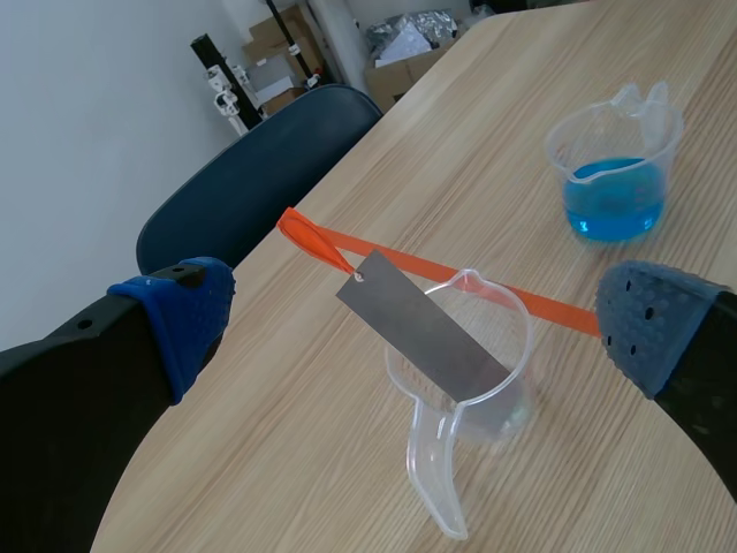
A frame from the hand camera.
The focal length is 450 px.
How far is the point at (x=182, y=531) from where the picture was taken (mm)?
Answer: about 368 mm
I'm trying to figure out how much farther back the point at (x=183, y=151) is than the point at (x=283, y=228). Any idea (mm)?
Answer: about 1264 mm
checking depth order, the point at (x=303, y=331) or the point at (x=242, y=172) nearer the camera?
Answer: the point at (x=303, y=331)
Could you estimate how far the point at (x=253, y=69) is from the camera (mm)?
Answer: about 2330 mm
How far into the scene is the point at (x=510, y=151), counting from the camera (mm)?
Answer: about 521 mm
